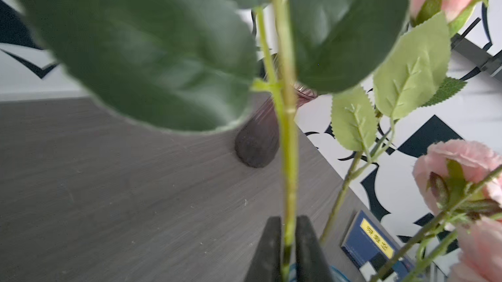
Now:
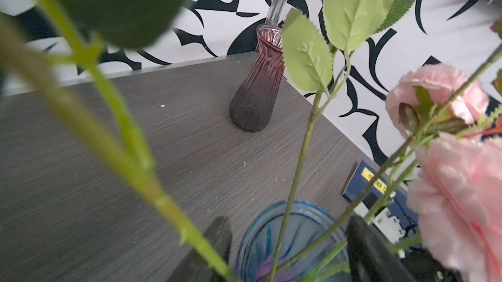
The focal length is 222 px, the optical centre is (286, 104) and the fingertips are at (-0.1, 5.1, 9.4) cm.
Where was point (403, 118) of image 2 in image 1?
[434, 189]
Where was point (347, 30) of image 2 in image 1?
[394, 99]
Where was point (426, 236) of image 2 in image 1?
out of view
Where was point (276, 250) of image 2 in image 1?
out of view
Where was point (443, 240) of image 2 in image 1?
out of view
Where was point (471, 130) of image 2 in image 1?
out of view
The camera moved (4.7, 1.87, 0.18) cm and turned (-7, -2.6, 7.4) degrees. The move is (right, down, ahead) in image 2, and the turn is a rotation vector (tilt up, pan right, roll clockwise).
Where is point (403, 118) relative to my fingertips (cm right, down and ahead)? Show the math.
Match in image 1: (434, 189)
Lens distortion: small
Without the rotation = (434, 189) rotated by (7, 2.6, -7.4) degrees = (452, 141)
Disparity in x = 452 - 403 = 49 px
Pixels from centre = 452 - 286 = 166 px
Depth = (focal length * move right - pixels from centre * move ahead) / disparity = (222 * 4.7 - 166 * 0.18) / 49 = (1043.4 - 29.88) / 49 = 1013.52 / 49 = 20.7 cm
Right of the camera = (x - centre x) * depth / focal length = (403 - 286) * 20.7 / 222 = 10.9 cm
Down from the camera = (y - centre y) * depth / focal length = (118 - 104) * 20.7 / 222 = 1.3 cm
Offset = (right, down, depth) - fingertips = (10.9, 1.3, 20.7) - (-0.1, 5.1, 9.4) = (11.0, -3.8, 11.3) cm
Would the fingertips close on that exact spot? no
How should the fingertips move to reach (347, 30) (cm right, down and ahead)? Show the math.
Match in image 1: (394, 99)
Lens distortion: small
Without the rotation = (394, 99) rotated by (7, 2.6, -7.4) degrees = (405, 56)
Disparity in x = 405 - 347 = 58 px
Pixels from centre = 405 - 286 = 119 px
Depth = (focal length * move right - pixels from centre * move ahead) / disparity = (222 * 4.7 - 119 * 0.18) / 58 = (1043.4 - 21.42) / 58 = 1021.98 / 58 = 17.6 cm
Right of the camera ≈ 4.8 cm
Down from the camera ≈ -5.5 cm
Offset = (right, down, depth) - fingertips = (4.8, -5.5, 17.6) - (-0.1, 5.1, 9.4) = (4.9, -10.6, 8.2) cm
Would the fingertips close on that exact spot? no
